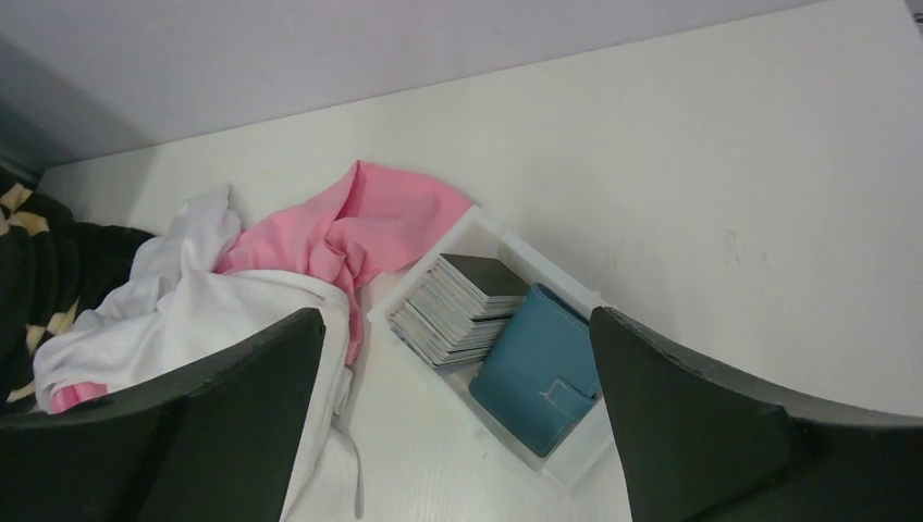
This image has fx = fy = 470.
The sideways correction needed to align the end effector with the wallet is 54 millimetres to the right.
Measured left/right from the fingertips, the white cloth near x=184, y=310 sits 234 millimetres to the left.
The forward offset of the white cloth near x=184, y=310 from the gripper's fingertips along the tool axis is 140 millimetres.
